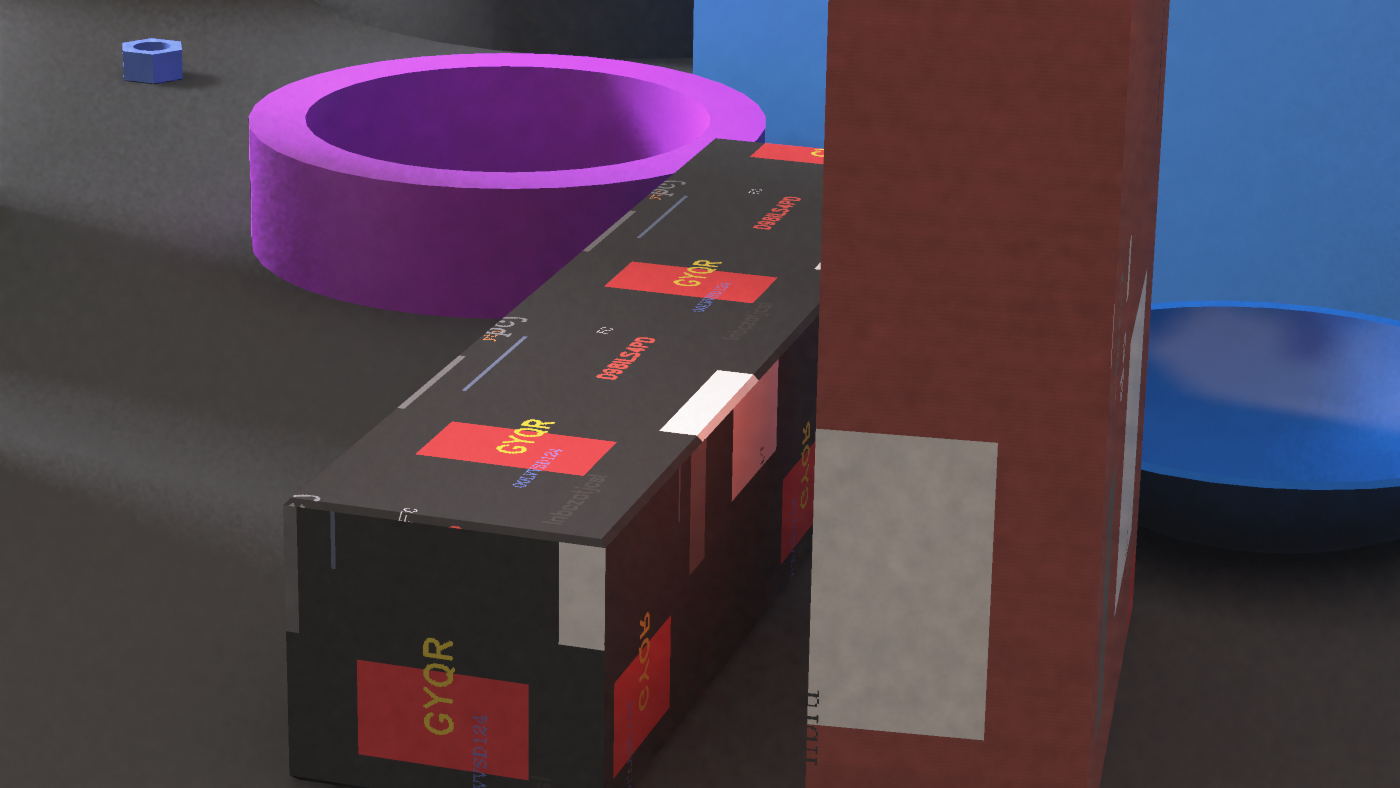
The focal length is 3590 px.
distance from camera to the bowl at (1271, 426), in centimetres? Leave out the unit.
57.8
pixel (412, 769) further than 80 cm from cam
(yes/no)
no
What is the distance between the camera and the nut at (152, 61), in centimetres? Leave out the unit.
78.5
In three-dimensional space, how far apart are pixel (412, 769) and the nut at (152, 61), in centimetres? Leave out the unit.
36.2
How much further away from here is pixel (42, 126) than the box at (572, 504), in centimetres? Leave out the unit.
30.7
How far apart are the bowl at (1271, 426) and the box at (572, 504) in real space, point to point, in centimetres? Leave out the unit.
17.1
